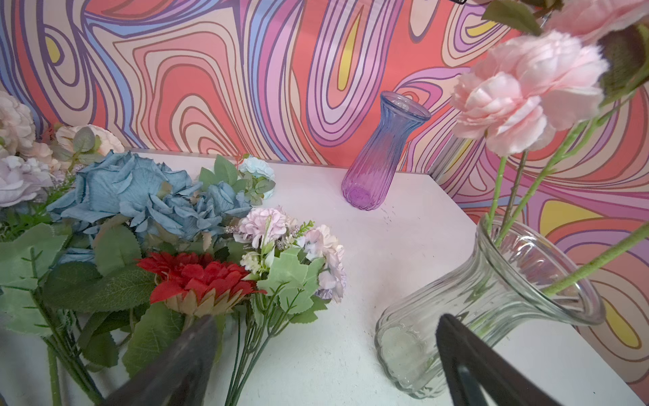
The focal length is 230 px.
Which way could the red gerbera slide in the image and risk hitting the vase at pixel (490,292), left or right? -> right
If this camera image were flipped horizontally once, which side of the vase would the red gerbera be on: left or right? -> right
